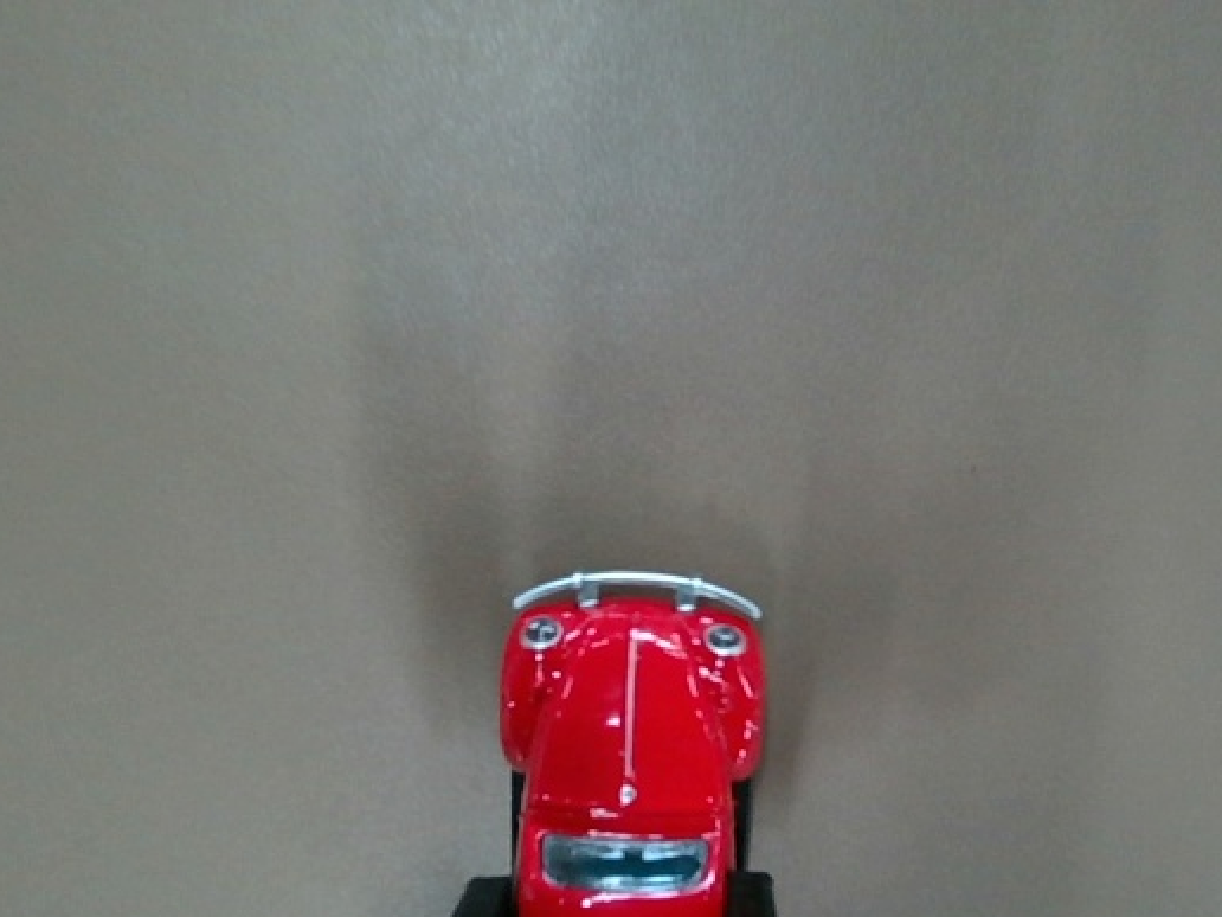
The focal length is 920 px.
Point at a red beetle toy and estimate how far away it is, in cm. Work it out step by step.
Position in the image: (631, 669)
Endpoints: (513, 854), (736, 856)
Span in the image = √((736 - 513)² + (856 - 854)²) = 223 px
Physical span ≈ 3.6 cm
Depth = focal length × physical span / span in the image = 920 × 3.6 / 223 = 14.9 cm
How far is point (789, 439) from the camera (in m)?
0.168
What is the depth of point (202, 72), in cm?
15.6
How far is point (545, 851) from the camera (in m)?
0.143
